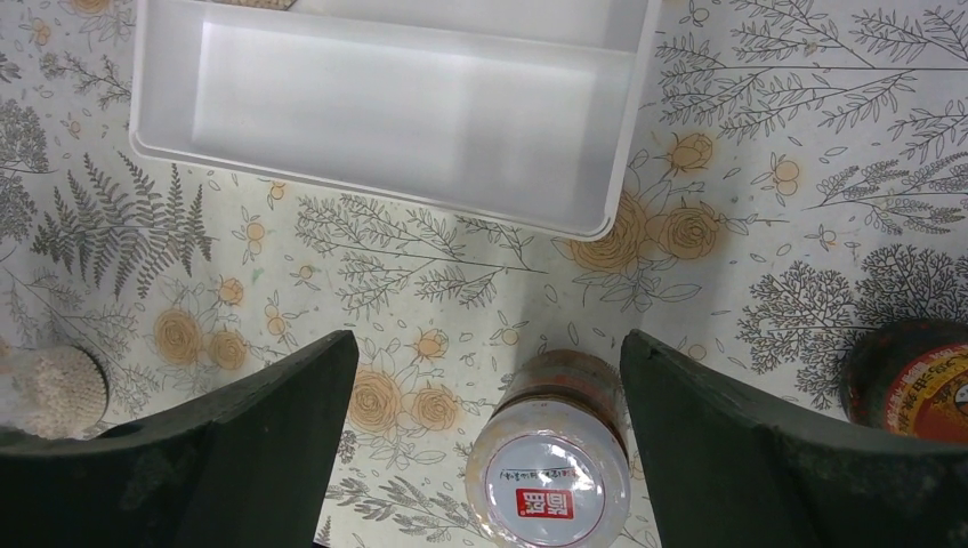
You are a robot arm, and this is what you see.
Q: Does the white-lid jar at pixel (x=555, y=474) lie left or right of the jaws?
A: right
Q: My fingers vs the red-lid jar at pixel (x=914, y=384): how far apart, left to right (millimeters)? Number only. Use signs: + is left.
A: -162
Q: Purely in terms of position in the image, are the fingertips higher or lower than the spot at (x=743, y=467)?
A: higher
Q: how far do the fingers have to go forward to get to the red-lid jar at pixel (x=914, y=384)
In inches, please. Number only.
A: 0.3
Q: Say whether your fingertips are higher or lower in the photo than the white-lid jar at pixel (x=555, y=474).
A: higher
